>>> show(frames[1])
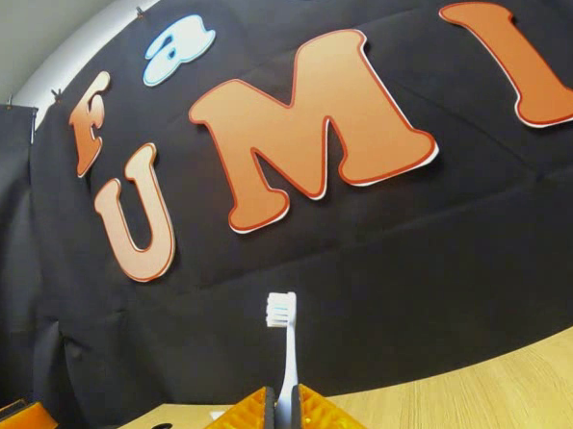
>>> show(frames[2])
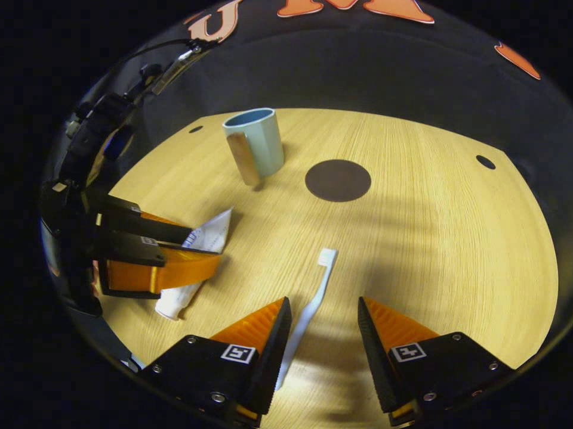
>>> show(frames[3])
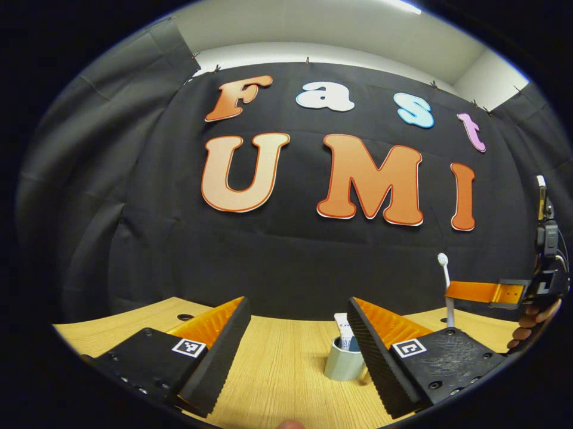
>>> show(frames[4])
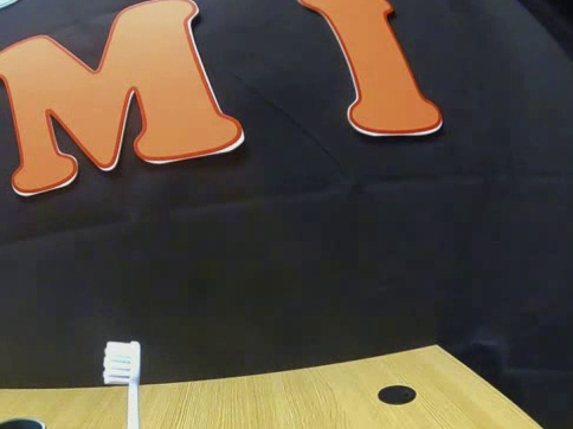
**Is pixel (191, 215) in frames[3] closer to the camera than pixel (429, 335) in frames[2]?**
no

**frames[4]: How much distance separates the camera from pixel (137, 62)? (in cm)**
roughly 44.4 cm

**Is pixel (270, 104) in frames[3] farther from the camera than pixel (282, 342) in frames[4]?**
yes

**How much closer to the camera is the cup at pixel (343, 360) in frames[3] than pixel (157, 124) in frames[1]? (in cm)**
30.6 cm

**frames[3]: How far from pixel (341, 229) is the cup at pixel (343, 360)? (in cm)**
roughly 42.2 cm

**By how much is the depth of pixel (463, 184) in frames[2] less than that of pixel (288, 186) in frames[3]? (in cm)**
41.4 cm

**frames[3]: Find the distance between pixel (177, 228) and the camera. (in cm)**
roughly 64.9 cm

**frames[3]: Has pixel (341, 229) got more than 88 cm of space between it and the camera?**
no

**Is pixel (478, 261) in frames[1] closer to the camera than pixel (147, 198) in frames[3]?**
yes

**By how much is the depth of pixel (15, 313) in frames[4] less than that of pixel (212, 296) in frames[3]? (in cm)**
13.9 cm

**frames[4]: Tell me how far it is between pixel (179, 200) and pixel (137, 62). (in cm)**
roughly 22.1 cm

